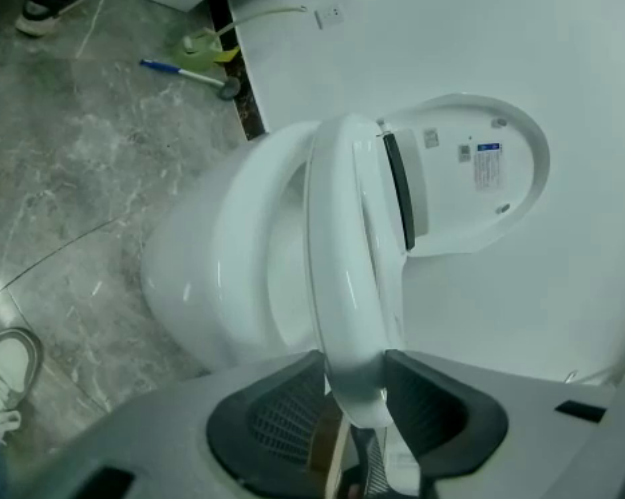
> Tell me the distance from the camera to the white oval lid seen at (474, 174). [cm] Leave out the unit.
42.9
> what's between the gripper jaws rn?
The white toilet seat
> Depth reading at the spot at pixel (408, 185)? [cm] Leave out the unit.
47.3
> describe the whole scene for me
A wrist or gripper camera looks down at a white toilet on a grey marbled floor, next to a white wall. A brush with a blue and white handle and a greenish-yellow item lie on the floor by the wall. Parts of people's shoes show at the left edge.
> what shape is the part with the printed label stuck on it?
Oval, rounded at one end
